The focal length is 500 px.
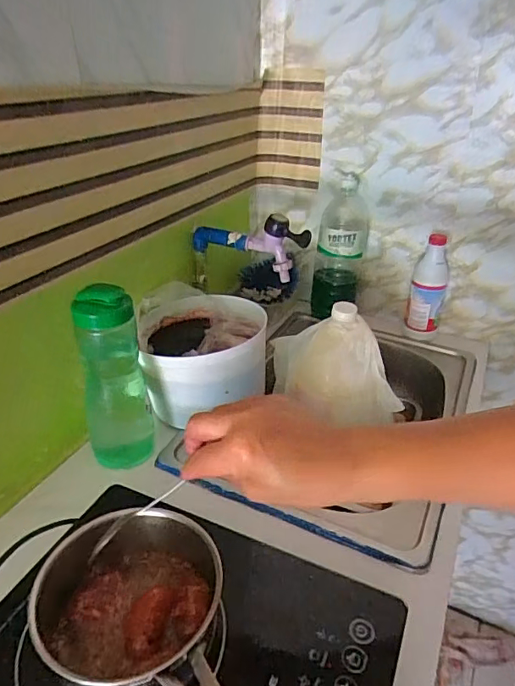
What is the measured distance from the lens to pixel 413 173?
93.0cm

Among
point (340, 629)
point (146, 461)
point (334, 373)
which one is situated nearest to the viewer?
point (340, 629)

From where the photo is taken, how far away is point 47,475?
0.655m

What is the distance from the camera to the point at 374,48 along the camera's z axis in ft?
2.808

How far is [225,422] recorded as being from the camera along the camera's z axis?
367 millimetres

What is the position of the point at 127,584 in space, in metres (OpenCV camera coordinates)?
(-0.119, 0.222, 0.457)

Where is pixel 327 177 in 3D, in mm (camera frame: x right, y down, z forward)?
(136, -322, 968)

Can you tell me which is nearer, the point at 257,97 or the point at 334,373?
the point at 334,373

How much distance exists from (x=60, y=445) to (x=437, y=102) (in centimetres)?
82.2

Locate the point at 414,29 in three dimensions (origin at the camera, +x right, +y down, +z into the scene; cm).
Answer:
(26.2, -52.3, 82.9)

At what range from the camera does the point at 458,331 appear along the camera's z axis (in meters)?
1.014

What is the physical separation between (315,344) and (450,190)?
0.396 metres

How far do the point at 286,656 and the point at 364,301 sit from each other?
757mm

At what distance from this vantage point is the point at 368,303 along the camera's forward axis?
1.065 meters

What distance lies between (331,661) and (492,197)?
2.583 ft

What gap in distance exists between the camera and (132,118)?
66.4 centimetres

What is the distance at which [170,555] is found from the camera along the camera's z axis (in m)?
0.484

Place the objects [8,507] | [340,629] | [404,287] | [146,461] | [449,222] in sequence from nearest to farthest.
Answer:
[340,629] < [8,507] < [146,461] < [449,222] < [404,287]

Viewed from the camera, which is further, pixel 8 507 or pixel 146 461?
pixel 146 461

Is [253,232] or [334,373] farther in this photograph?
[253,232]

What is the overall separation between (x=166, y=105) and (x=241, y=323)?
333 millimetres

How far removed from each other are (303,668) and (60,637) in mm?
207

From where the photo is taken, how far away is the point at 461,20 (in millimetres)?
835
